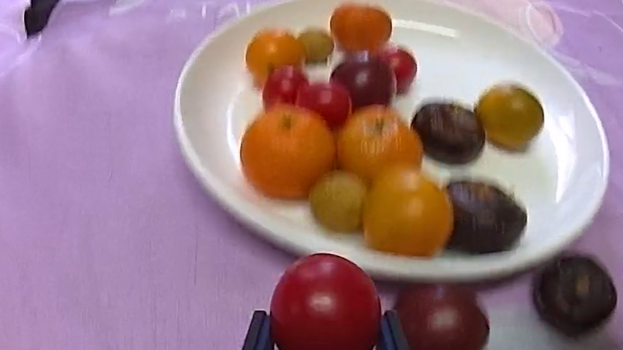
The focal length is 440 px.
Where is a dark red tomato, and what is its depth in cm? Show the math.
Pixel: (323, 306)
Edges: (270, 315), (380, 315)
Size in the image = 380 - 270 = 110 px
True size ≈ 2.8 cm
Depth = focal length · true size / size in the image = 440 · 2.8 / 110 = 11.2 cm
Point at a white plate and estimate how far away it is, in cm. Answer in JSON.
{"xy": [467, 54], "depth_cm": 30.5}
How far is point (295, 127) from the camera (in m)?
0.20
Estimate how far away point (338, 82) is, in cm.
23.6
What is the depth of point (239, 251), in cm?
20.5
